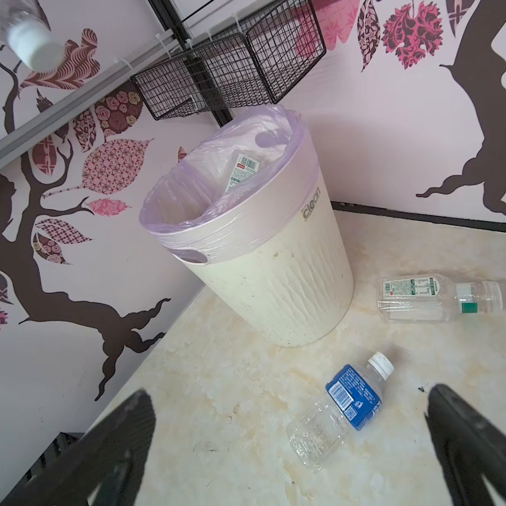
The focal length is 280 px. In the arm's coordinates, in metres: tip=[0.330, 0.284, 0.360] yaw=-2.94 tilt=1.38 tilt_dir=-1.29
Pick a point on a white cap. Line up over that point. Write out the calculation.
White cap: pixel (381, 364)
Going straight down, the gripper lands: below the picture
Gap right in the picture ≈ 0.013 m
Gap up in the picture ≈ 0.158 m
Picture right, in the arm's axes = (cos(yaw), sin(yaw)) = (cos(-2.94), sin(-2.94)) = (-0.980, -0.200)
Picture up, in the arm's axes = (-sin(yaw), cos(yaw)) = (0.200, -0.980)
Move = gap right × picture right + gap up × picture up = 0.013 × (-0.980, -0.200) + 0.158 × (0.200, -0.980) = (0.019, -0.157) m
New position = tip + move = (0.330, 0.284) + (0.019, -0.157) = (0.349, 0.127) m
Length of the move = √(0.019² + (-0.157)²) = 0.158 m
Lined up before moving (within 0.02 m)? 0.158 ≥ 0.02, so no
